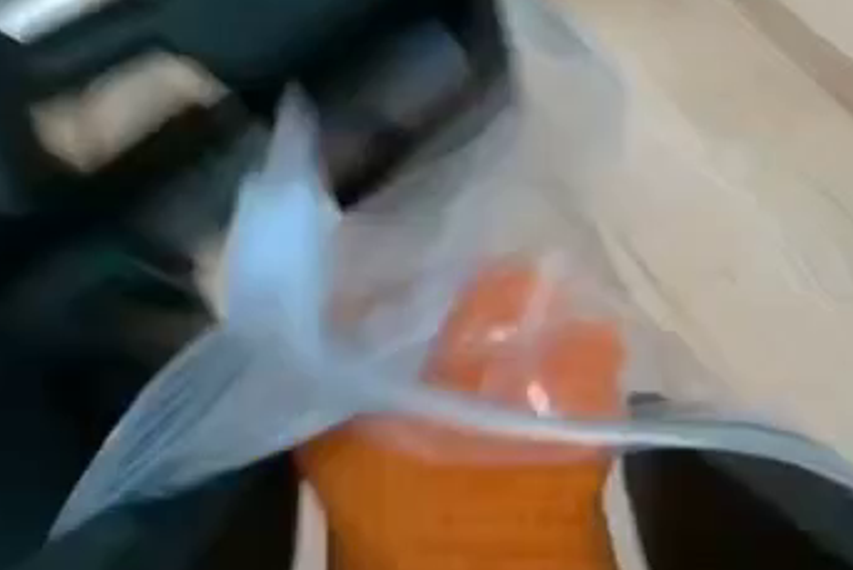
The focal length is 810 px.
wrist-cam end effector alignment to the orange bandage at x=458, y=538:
left: 3 mm, down: 1 mm
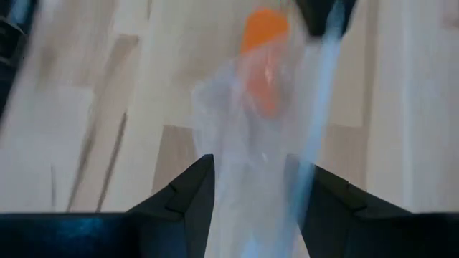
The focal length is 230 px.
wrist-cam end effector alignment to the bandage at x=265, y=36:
right: 32 mm, up: 61 mm
